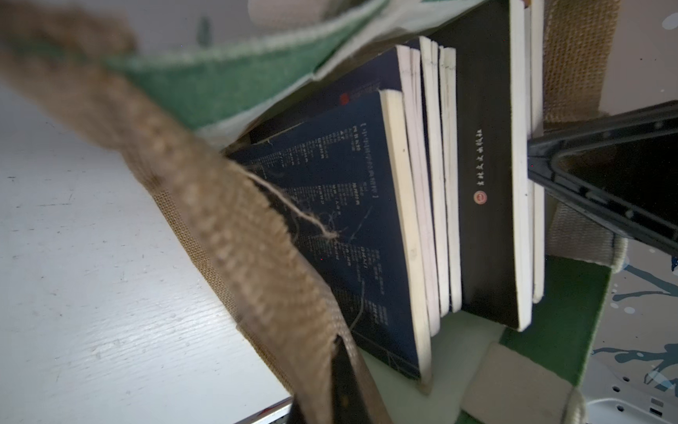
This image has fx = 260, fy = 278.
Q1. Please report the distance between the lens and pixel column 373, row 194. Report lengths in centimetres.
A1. Roughly 11.7 cm from the viewpoint.

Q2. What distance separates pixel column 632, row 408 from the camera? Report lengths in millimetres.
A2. About 308 mm.

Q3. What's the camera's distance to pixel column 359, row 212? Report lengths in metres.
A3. 0.126 m from the camera.

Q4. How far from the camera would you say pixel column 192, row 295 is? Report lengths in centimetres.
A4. Looks like 24.0 cm.

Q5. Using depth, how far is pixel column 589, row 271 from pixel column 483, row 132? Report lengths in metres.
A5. 0.106 m or so.

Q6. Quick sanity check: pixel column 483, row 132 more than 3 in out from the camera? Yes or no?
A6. yes

